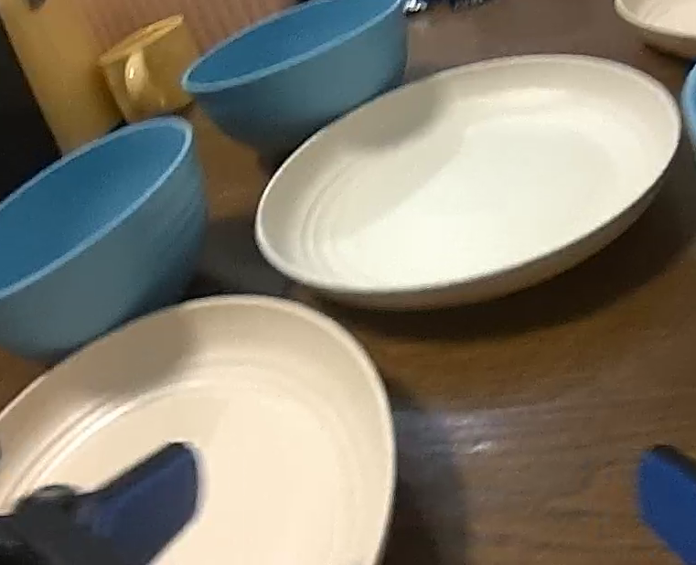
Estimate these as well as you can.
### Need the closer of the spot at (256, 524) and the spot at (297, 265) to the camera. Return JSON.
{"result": "spot at (256, 524)"}

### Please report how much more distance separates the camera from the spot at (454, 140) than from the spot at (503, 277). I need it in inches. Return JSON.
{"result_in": 5.4}

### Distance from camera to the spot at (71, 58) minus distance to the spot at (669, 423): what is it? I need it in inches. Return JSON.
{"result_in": 17.5}

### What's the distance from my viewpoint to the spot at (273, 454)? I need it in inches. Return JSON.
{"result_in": 9.0}

